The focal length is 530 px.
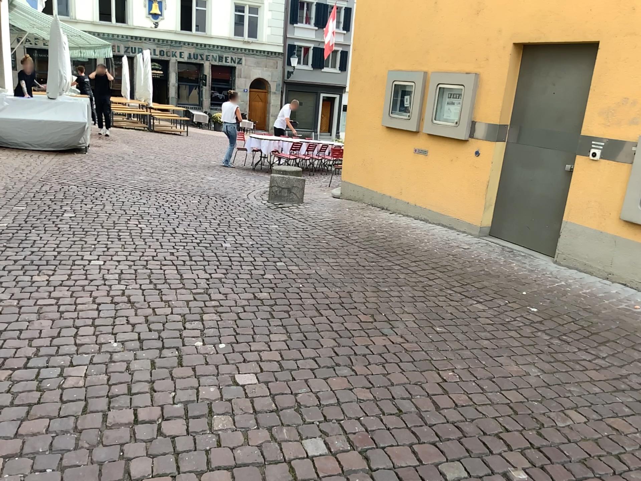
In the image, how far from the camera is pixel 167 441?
207 cm

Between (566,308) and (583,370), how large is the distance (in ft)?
3.61

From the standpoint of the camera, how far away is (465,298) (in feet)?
13.4

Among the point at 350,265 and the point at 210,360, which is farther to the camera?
the point at 350,265

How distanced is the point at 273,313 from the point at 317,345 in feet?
1.70

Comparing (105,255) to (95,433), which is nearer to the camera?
(95,433)

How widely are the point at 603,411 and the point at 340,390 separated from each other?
4.27ft

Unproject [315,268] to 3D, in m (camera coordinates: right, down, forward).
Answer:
(0.00, 0.23, 4.52)

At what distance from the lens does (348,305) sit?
12.2ft

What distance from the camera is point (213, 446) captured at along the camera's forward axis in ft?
6.77

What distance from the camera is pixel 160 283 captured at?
3.75 m

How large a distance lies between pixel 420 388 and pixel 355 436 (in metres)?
0.57

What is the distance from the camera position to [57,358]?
2602 millimetres

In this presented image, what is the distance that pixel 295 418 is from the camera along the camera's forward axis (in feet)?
7.52

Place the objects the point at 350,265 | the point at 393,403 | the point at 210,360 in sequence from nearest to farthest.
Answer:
the point at 393,403, the point at 210,360, the point at 350,265

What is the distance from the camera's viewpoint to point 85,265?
3.97 metres

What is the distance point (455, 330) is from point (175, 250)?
242cm

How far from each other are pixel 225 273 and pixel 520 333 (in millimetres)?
2162

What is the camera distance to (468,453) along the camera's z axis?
218cm

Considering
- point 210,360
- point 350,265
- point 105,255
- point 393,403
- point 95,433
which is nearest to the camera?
point 95,433

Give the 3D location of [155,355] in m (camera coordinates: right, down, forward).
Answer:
(-0.81, 0.58, 2.70)

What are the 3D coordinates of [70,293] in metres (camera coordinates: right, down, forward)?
(-1.58, 0.34, 3.44)

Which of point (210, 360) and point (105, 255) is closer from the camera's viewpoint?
point (210, 360)
